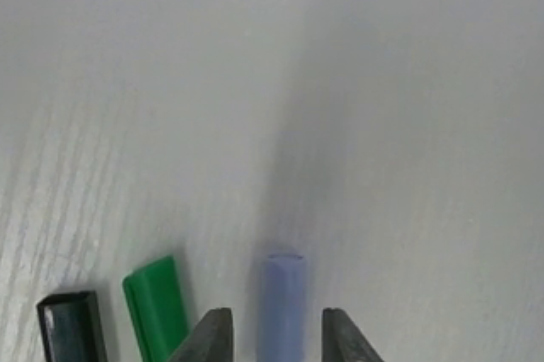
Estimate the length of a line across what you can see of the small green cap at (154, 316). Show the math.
Real span ≈ 1.4 cm
Opposite edges: (131, 322), (184, 309)
Apparent span = √((184 − 131)² + (322 − 309)²) = 55 px
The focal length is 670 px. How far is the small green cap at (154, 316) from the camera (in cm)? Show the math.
Distance = focal length × real span / apparent span = 670 × 1.4 / 55 = 17.1 cm
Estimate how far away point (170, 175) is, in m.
0.167
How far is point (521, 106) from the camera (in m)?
0.173
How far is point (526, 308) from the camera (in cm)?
18.1
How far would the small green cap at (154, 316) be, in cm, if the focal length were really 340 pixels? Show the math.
Distance = focal length × real span / apparent span = 340 × 1.4 / 55 = 8.7 cm
